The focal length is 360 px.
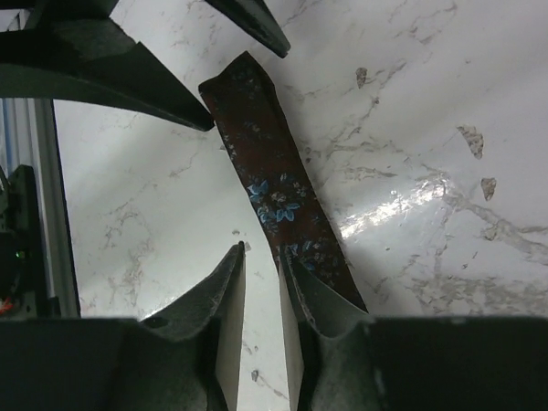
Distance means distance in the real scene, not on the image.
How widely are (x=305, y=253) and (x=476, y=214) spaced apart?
2.93 inches

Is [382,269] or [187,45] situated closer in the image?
[382,269]

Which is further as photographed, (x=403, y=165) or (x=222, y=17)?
(x=222, y=17)

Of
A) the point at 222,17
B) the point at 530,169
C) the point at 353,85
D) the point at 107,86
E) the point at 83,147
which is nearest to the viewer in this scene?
the point at 530,169

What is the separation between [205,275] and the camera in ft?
0.732

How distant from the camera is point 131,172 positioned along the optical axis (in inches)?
10.88

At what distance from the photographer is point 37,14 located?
14.6 centimetres

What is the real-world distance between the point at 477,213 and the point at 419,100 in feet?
0.185

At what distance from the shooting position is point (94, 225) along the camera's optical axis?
297 millimetres

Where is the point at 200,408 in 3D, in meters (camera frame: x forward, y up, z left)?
(0.069, -0.039, 0.014)

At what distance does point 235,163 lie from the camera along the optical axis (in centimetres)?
18.3

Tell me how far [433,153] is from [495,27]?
57 mm

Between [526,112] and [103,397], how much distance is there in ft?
0.546

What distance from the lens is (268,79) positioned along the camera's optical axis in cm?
19.5

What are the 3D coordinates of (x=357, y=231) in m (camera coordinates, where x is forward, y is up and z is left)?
(0.173, -0.013, -0.040)

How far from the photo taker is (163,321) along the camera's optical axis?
0.072 m

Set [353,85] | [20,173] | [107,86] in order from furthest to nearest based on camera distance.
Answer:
[20,173]
[353,85]
[107,86]

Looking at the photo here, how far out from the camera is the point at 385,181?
168mm

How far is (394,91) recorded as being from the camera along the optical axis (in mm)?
170

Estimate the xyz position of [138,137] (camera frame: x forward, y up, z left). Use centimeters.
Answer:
(27.6, 5.3, 10.6)

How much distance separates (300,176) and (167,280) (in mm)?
124

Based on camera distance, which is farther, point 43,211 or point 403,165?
point 43,211

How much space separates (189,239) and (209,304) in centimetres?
15.3
